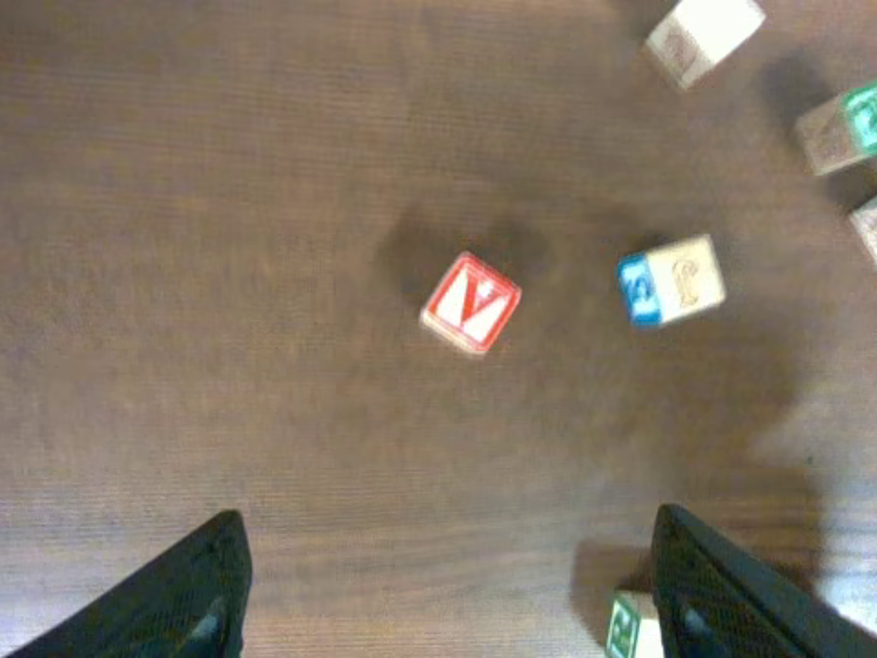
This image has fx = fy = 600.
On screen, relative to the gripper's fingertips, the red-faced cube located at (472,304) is higher.
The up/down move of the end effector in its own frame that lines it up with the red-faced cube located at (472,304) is 2.4 centimetres down.
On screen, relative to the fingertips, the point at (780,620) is lower.
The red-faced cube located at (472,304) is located 15.1 centimetres from the end effector's fingertips.
